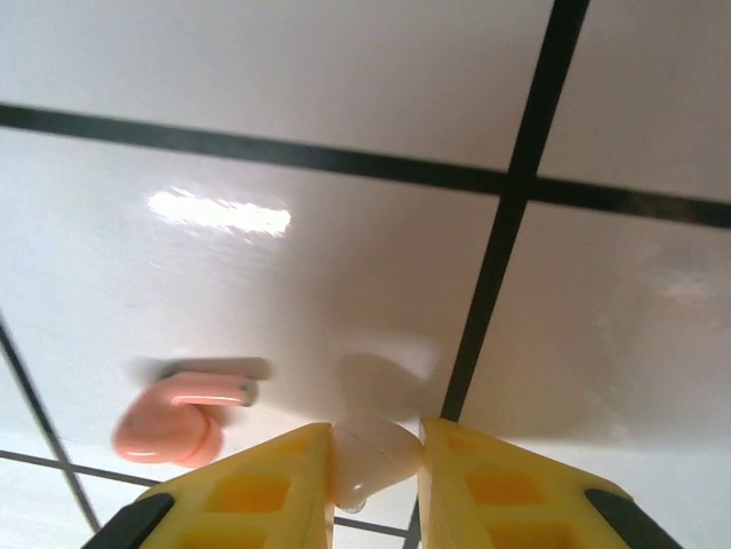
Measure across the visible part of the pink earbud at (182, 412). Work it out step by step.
True size ≈ 2.0 cm
Edge pixels: (178, 463), (187, 372)
Size in the image = sqrt((187 - 178)^2 + (463 - 372)^2) = 91 px
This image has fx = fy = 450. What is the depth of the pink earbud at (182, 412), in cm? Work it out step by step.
Depth = focal length * true size / size in the image = 450 * 2.0 / 91 = 9.9 cm
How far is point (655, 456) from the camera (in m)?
0.091
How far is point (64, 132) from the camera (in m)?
0.070
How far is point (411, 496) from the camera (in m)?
0.111
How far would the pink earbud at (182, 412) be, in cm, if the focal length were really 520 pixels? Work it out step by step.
Depth = focal length * true size / size in the image = 520 * 2.0 / 91 = 11.4 cm
